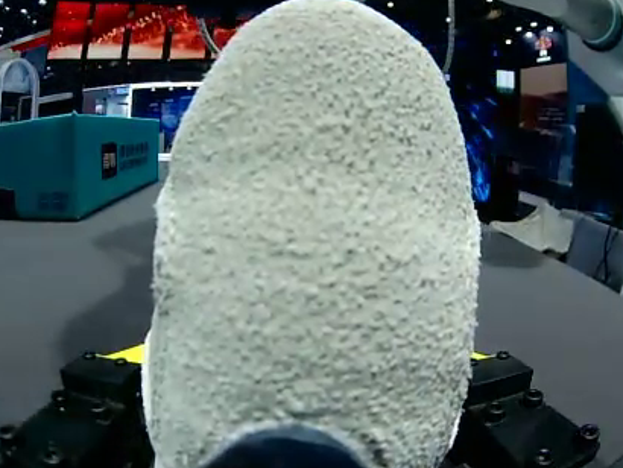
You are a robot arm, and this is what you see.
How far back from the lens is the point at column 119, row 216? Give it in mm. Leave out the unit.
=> 383
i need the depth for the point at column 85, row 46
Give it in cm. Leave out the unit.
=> 402.5
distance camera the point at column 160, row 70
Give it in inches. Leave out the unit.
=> 185.6
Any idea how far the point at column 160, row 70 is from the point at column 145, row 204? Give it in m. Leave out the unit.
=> 5.650
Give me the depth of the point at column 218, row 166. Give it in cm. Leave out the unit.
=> 5.4
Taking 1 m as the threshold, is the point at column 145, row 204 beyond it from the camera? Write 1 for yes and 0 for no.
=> 0
